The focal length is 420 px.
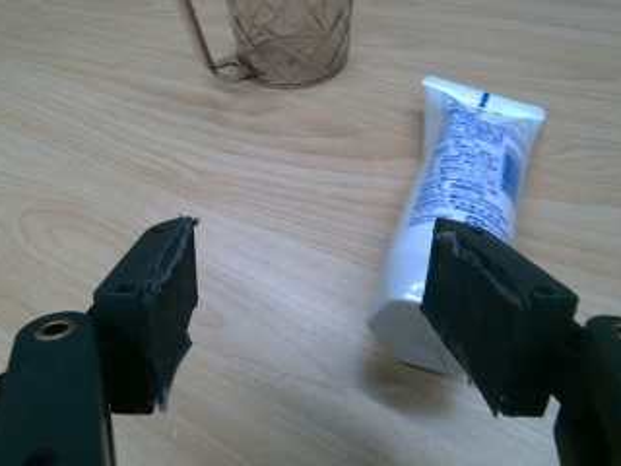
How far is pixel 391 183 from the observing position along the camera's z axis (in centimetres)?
20.5

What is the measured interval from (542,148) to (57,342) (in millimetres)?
226

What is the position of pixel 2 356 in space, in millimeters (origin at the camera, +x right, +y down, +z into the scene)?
(-118, 47, 152)

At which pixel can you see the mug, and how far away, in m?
(290,37), 0.234 m

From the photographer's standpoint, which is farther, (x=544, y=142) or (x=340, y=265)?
(x=544, y=142)

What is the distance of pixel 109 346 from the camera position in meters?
0.066

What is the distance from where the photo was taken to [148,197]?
20.4 centimetres

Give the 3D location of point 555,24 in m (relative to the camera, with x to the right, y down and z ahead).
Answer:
(0.164, -0.140, 0.295)

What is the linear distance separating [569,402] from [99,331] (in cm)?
7.4

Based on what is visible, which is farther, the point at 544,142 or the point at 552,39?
the point at 552,39

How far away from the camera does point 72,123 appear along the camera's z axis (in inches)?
9.71

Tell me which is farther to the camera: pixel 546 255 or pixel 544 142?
pixel 544 142

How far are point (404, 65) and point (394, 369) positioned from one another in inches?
7.81

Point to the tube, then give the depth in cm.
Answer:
(458, 183), 15.0 cm

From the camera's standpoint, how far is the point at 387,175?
8.18 inches

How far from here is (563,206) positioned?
0.192 metres

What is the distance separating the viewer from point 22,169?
0.221 meters

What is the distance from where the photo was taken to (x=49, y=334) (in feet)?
0.206

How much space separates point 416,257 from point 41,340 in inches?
4.02
